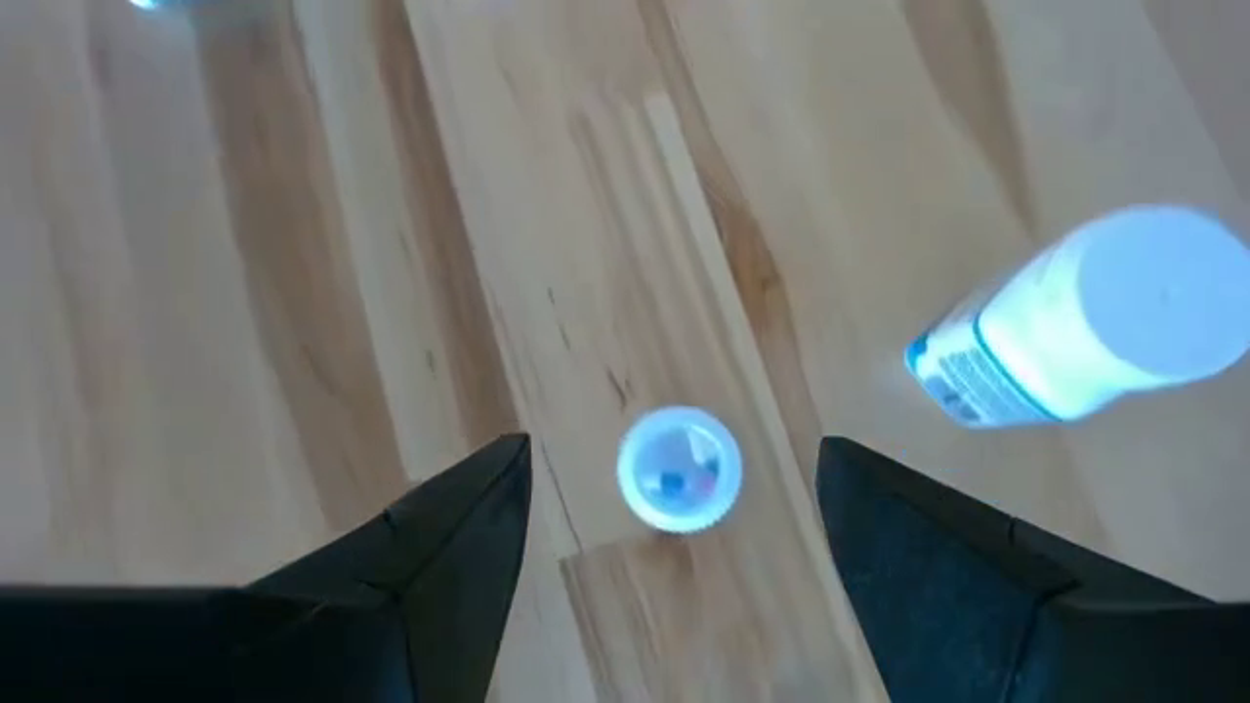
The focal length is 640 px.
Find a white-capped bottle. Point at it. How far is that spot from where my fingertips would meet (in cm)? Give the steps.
Where the fingertips would meet: pixel (688, 467), depth ≈ 11.0 cm
White-capped bottle: pixel (1114, 321), depth ≈ 13.6 cm
Forward = object depth − fingertip depth = 13.6 − 11.0 = 2.6 cm
Right of the fingertips ≈ 9.5 cm
Down from the fingertips ≈ -2.7 cm
Distance = √(forward² + right² + down²) = √(2.6² + 9.5² + (-2.7)²) = 10.2 cm
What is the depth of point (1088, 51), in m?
0.24
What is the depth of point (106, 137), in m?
0.25
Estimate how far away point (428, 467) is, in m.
0.23
